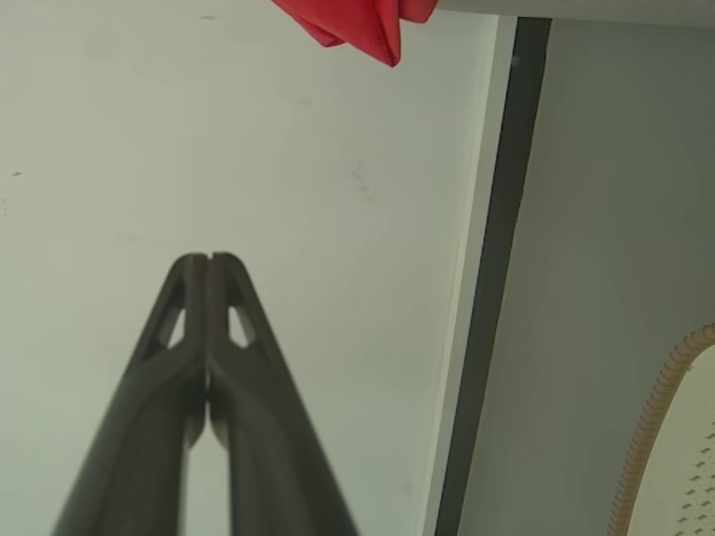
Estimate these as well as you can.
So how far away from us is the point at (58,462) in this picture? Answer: about 75.1 cm
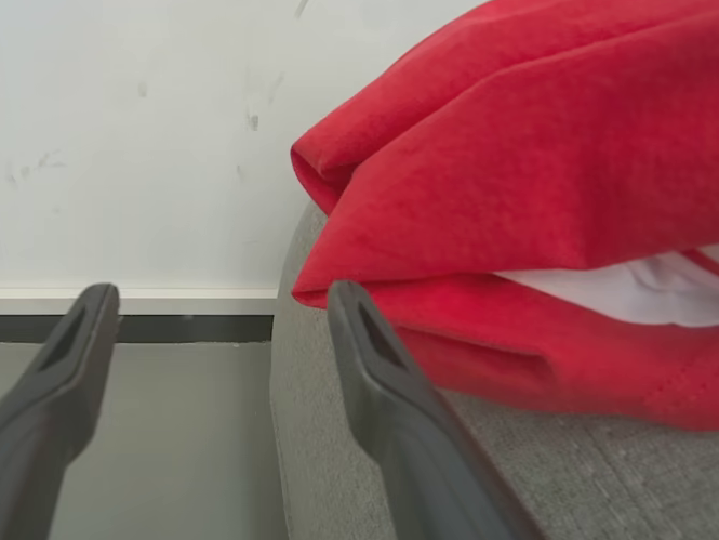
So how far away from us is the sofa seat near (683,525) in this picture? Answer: about 12.1 cm
